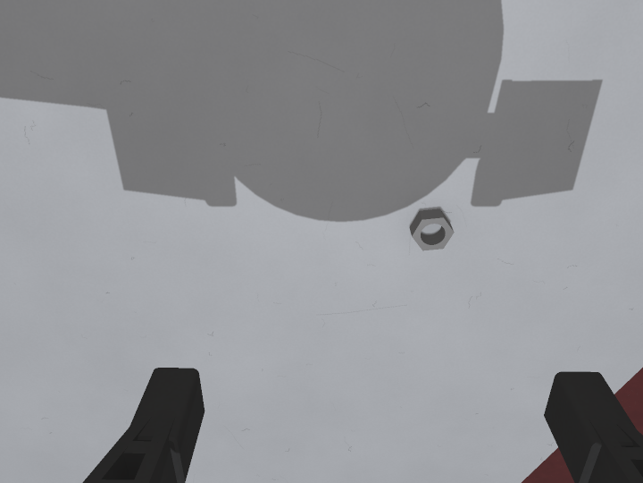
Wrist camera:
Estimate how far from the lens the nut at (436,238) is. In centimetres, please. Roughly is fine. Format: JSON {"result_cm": 19}
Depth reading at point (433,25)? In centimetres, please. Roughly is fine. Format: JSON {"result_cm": 15}
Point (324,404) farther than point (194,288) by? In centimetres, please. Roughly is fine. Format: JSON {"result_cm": 3}
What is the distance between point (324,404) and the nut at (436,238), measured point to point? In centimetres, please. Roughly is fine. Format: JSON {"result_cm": 10}
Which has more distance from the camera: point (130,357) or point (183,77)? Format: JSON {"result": "point (130,357)"}
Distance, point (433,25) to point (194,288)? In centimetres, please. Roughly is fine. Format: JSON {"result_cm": 13}
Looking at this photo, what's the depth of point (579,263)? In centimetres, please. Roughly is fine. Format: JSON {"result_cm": 20}
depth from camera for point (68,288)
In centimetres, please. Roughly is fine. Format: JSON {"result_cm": 21}
